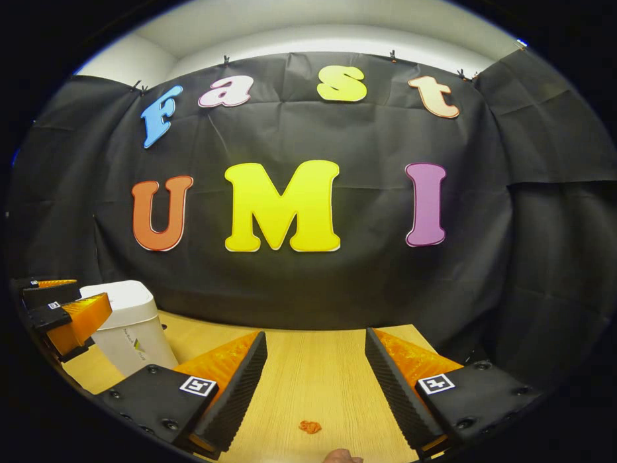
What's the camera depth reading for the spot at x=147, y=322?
30.6 centimetres
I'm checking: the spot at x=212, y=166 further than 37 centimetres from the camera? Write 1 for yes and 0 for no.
1
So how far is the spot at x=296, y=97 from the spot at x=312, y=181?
40.8 centimetres
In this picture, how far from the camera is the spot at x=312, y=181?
62.5 centimetres
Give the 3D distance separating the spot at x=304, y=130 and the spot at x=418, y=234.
53.9 centimetres
